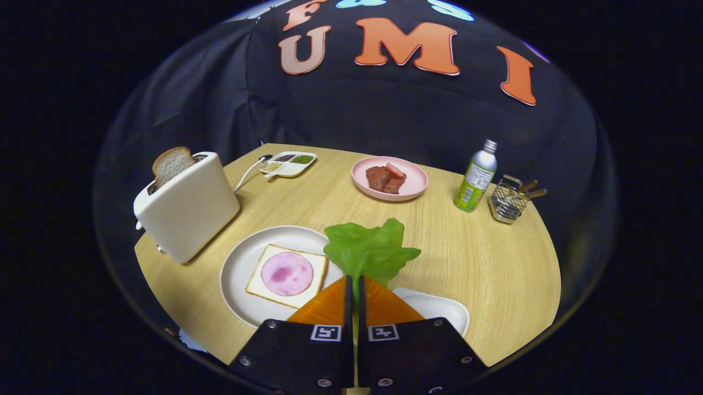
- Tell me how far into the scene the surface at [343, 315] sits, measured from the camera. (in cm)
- 8.1cm
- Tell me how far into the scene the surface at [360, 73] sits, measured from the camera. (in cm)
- 47.0cm
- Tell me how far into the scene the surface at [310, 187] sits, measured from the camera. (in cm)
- 43.1cm
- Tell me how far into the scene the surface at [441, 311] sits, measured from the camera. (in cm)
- 17.7cm
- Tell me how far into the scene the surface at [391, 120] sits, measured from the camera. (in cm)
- 56.2cm
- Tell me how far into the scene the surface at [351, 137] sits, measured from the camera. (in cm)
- 68.8cm
